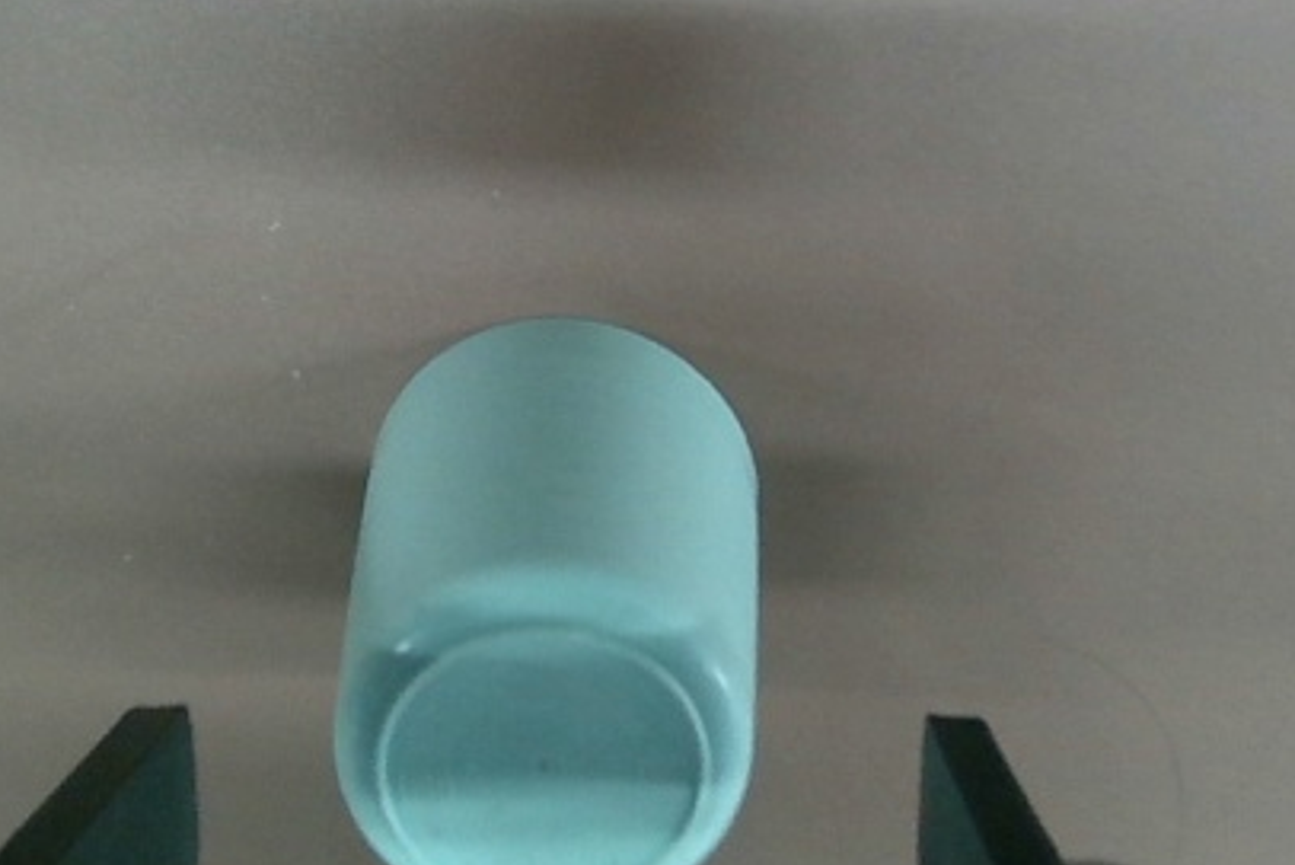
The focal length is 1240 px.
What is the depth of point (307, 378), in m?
0.234
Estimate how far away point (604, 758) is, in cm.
16.3
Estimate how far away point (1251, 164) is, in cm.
23.0
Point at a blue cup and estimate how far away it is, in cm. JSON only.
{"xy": [550, 671], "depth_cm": 16.0}
